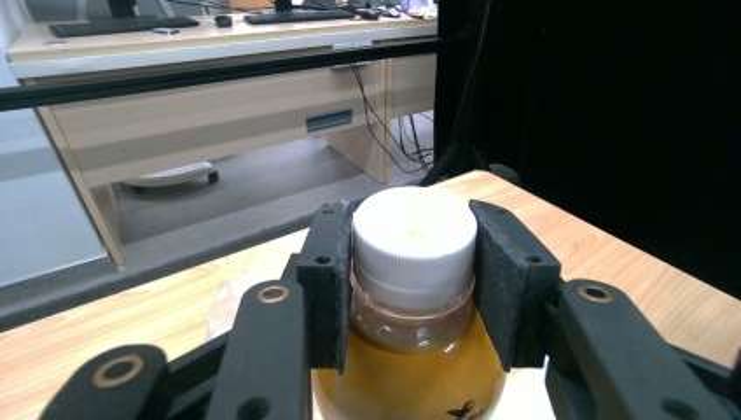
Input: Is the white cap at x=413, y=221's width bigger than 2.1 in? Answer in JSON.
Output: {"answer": false}
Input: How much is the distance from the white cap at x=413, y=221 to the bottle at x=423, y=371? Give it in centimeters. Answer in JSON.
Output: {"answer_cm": 3.6}
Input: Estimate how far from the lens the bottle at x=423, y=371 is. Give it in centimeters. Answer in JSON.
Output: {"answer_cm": 8.9}
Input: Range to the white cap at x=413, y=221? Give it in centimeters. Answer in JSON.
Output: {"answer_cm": 9.4}
